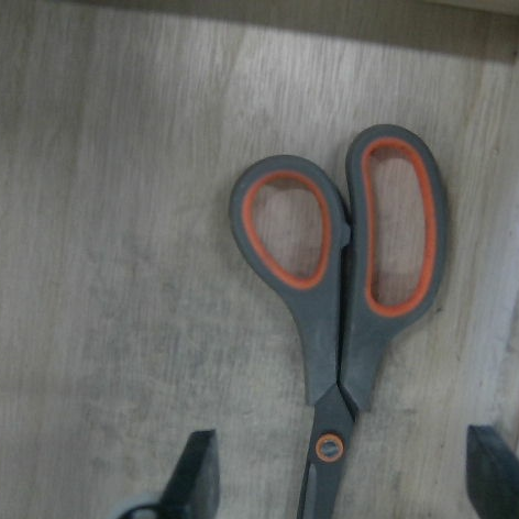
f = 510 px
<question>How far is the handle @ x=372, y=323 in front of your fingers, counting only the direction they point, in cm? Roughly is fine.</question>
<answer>3</answer>
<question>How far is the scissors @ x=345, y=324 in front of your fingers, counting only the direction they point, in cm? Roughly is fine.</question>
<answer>3</answer>
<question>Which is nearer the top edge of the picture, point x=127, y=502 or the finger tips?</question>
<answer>the finger tips</answer>
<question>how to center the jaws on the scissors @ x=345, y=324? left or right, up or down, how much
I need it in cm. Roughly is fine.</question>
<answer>0 to the right / 3 up</answer>
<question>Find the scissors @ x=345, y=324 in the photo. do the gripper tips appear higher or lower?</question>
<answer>lower</answer>
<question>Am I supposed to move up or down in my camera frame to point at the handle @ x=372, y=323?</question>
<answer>up</answer>
